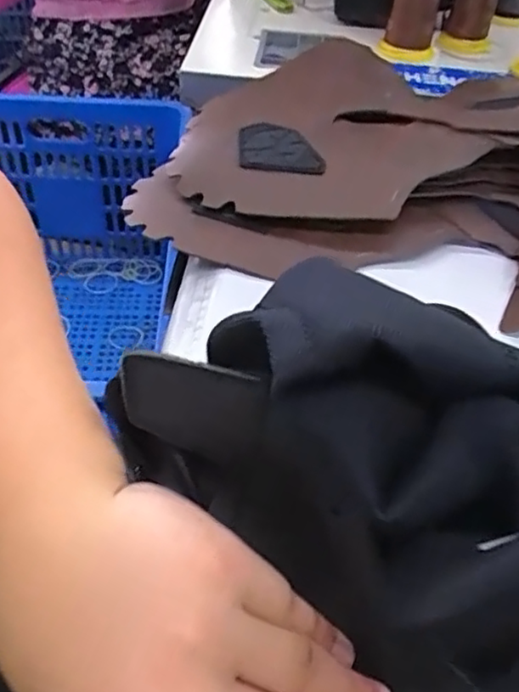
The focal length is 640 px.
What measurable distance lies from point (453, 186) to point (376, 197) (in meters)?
0.067

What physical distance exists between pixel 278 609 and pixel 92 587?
5.9cm

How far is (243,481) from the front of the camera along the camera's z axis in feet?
0.765

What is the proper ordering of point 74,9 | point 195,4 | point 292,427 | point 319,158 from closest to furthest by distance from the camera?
point 292,427, point 319,158, point 74,9, point 195,4

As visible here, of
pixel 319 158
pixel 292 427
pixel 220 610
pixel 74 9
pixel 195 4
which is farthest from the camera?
pixel 195 4

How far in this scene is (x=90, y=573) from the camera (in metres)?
0.198

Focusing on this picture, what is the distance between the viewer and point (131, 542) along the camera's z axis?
20.3cm

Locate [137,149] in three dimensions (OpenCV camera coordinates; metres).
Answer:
(-0.186, -0.299, 0.971)

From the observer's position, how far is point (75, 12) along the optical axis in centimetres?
97.1

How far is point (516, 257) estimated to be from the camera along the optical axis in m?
0.463

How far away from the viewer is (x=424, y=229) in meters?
0.473

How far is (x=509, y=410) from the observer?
20.3cm

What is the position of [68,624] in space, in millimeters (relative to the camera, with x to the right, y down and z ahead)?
(-58, 84, 195)

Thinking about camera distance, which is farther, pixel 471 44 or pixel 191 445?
pixel 471 44

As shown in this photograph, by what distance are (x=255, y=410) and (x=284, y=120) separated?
0.366 m

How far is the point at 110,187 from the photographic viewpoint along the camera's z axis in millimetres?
1010

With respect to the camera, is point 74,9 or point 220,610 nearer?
point 220,610

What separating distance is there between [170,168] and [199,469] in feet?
1.076

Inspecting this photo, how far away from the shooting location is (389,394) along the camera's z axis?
200 mm

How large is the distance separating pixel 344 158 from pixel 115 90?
649mm

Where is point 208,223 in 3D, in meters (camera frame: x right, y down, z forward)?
(-0.038, -0.090, 0.473)

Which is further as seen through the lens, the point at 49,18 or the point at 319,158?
the point at 49,18

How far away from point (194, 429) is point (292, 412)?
0.126 feet
